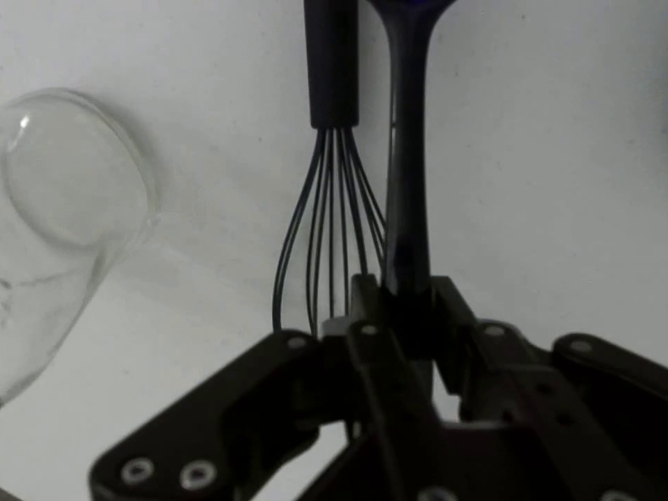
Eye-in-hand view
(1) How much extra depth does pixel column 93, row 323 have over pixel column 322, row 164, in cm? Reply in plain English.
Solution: With pixel column 322, row 164 set to zero depth, pixel column 93, row 323 sits at 4.4 centimetres.
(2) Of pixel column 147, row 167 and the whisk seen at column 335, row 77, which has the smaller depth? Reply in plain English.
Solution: The nearer to the camera, of pixel column 147, row 167 and the whisk seen at column 335, row 77, is the whisk seen at column 335, row 77.
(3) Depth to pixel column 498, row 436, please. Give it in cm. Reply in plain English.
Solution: The photo places pixel column 498, row 436 at a depth of 9.5 centimetres.
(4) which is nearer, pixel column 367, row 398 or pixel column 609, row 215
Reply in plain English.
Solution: Comparing how far pixel column 367, row 398 and pixel column 609, row 215 are from the camera, the nearer is pixel column 367, row 398.
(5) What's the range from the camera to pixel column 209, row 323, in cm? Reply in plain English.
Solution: Measured from the camera, pixel column 209, row 323 is 28.4 centimetres away.
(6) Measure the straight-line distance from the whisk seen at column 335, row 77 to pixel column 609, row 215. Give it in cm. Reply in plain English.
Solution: The whisk seen at column 335, row 77 and pixel column 609, row 215 are 15.6 centimetres apart.
